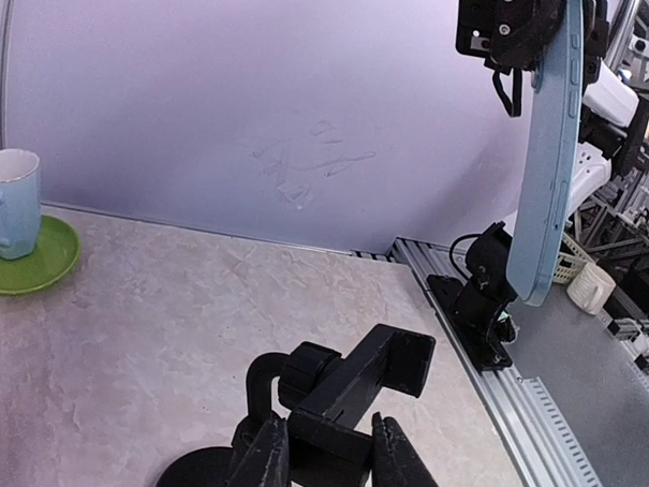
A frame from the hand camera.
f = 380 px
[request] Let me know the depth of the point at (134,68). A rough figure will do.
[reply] 45 centimetres.
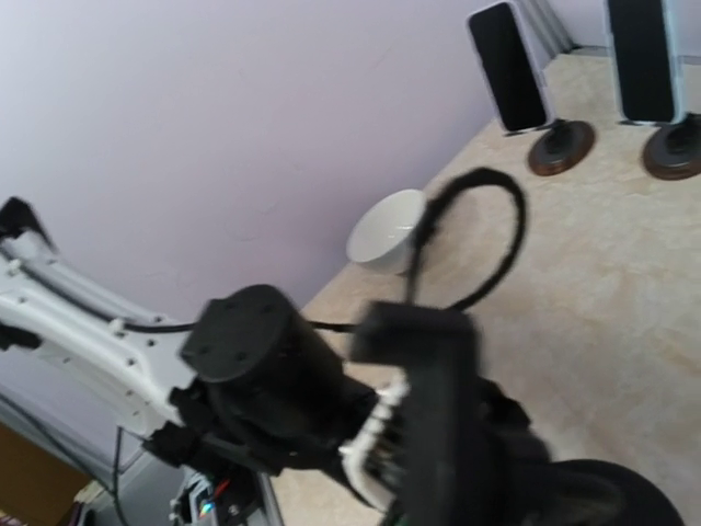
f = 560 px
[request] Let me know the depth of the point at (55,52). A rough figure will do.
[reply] 65 centimetres.
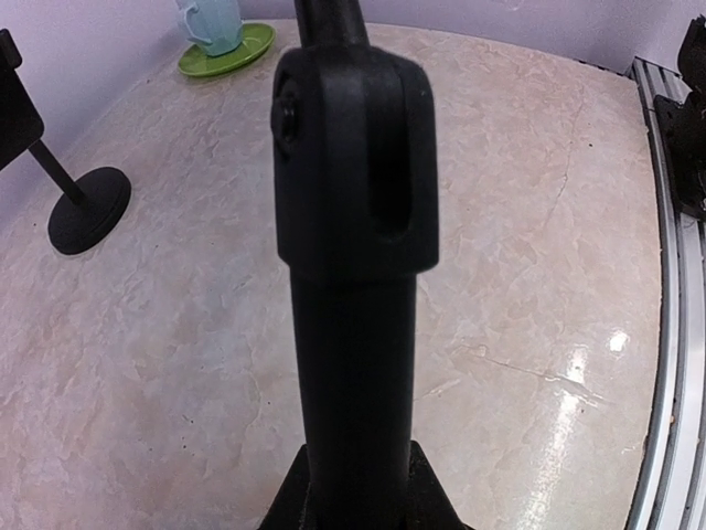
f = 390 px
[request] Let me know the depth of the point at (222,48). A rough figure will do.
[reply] 48 centimetres.
